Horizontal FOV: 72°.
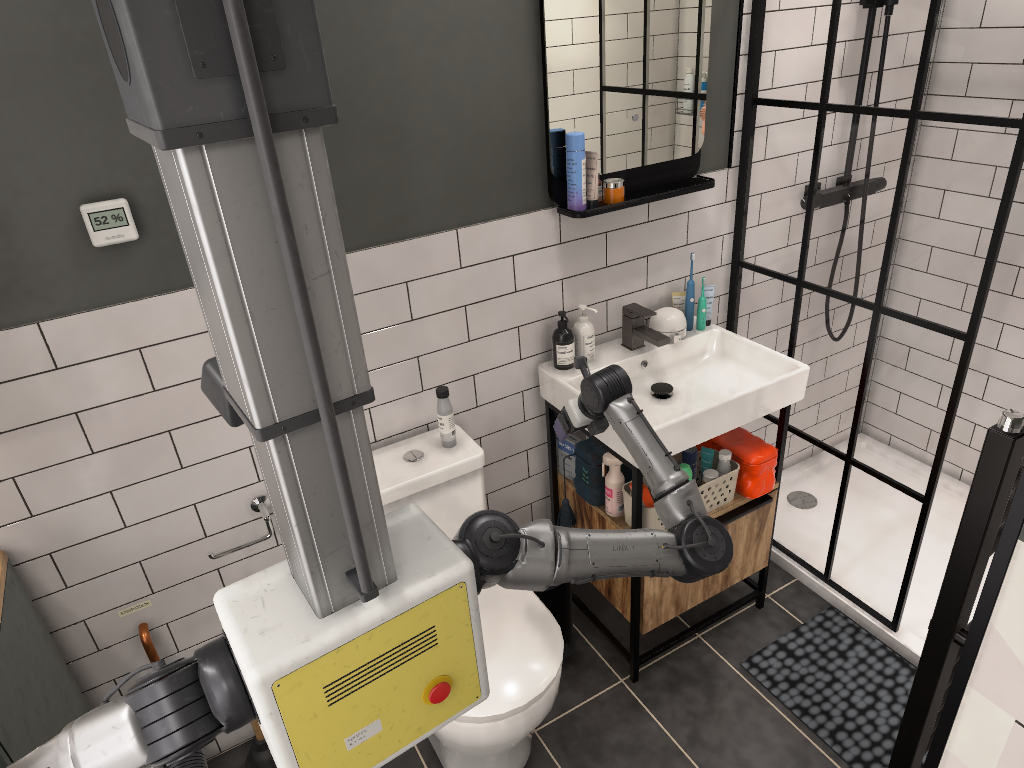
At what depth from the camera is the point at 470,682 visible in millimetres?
1001

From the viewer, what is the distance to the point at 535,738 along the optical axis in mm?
1915

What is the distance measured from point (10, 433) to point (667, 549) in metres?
1.277

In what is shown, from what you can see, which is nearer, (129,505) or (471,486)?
(129,505)

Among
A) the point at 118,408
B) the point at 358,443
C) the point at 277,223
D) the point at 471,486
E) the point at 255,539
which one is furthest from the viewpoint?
the point at 471,486

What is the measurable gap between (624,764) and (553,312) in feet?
3.973

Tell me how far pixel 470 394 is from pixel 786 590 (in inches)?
50.52

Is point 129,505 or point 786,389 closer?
point 129,505

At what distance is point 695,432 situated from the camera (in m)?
1.716

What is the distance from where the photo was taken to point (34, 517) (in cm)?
146.1

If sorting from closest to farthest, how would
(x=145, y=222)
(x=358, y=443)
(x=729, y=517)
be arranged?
(x=358, y=443) → (x=145, y=222) → (x=729, y=517)

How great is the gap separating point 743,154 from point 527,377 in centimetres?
91.0

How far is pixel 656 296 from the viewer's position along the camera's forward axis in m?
2.107

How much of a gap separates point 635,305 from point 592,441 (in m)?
0.405

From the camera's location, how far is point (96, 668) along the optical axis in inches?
65.39

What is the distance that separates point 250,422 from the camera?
0.719m

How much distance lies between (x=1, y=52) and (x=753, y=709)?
2.242 m

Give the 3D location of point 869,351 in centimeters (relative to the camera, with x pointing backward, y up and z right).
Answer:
(-187.6, 8.7, 95.8)

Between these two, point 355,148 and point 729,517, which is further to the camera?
point 729,517

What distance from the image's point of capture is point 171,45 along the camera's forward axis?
1.768 ft

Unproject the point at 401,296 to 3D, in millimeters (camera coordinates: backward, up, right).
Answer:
(-1687, 211, -266)

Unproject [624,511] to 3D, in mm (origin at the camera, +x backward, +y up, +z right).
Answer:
(-1884, -343, 303)

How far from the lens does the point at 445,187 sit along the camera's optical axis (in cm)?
164.2
